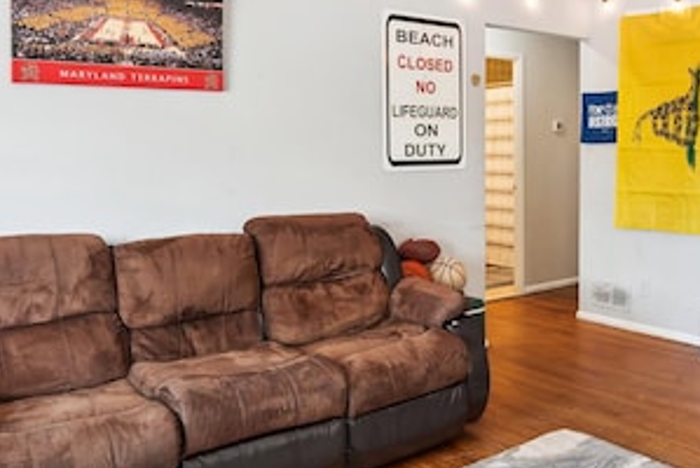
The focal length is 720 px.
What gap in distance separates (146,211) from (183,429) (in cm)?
126

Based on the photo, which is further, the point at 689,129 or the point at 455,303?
the point at 689,129

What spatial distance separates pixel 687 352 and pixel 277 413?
9.33 feet

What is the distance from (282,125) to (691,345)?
2924mm

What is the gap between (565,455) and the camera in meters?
3.01

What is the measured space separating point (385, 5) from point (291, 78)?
73 cm

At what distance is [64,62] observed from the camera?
332cm

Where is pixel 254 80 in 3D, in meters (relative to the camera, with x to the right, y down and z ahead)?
(-0.46, -0.78, 3.76)

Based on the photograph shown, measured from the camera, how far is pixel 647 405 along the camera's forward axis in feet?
11.5

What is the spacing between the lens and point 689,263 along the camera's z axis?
4437mm

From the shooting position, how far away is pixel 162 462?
254 cm

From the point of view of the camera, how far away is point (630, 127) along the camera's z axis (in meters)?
4.66

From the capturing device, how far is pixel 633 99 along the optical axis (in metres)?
4.63

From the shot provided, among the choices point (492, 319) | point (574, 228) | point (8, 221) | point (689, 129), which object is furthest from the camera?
point (574, 228)

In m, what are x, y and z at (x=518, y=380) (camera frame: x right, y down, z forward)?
(0.96, 0.83, 4.04)

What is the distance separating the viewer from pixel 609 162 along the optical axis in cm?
491

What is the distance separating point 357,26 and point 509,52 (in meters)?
2.42

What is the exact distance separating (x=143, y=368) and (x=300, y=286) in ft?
2.61

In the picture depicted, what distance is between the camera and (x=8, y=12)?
321 cm

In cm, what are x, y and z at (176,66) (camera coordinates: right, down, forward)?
(-78, -79, 355)

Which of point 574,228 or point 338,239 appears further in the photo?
point 574,228

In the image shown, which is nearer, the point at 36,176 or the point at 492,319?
the point at 36,176

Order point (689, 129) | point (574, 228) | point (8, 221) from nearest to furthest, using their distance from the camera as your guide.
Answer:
1. point (8, 221)
2. point (689, 129)
3. point (574, 228)
